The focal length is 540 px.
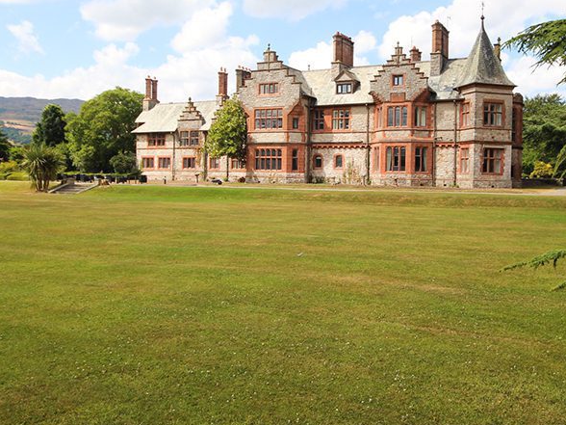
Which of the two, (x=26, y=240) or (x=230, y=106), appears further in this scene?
(x=230, y=106)

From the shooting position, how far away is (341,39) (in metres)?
53.4

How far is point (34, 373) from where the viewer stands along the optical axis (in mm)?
7572

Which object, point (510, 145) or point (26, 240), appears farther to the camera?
point (510, 145)

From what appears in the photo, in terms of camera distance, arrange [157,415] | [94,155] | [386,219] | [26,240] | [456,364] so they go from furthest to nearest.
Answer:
[94,155]
[386,219]
[26,240]
[456,364]
[157,415]

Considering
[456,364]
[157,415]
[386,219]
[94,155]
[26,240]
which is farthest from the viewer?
[94,155]

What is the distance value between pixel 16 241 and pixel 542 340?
16.4 meters

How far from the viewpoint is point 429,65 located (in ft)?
156

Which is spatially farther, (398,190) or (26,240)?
(398,190)

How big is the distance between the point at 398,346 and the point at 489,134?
38845 millimetres

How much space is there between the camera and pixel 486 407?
20.6 ft

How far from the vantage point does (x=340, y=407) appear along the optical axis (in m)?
6.41

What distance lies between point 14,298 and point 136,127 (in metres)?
64.6

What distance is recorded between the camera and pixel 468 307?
10.1 meters

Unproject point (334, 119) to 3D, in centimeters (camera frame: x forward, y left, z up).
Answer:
(5235, -524, 929)

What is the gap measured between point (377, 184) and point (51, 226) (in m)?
31.6

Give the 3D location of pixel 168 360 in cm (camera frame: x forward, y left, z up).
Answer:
(791, 155, -204)

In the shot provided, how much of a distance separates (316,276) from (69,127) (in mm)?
72277

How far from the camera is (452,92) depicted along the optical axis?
45302mm

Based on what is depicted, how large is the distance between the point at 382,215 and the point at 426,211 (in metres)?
3.81

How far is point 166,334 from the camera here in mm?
8994

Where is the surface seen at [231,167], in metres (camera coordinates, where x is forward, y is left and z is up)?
(58.51, 5.28, 5.01)

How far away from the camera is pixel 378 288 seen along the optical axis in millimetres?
11724
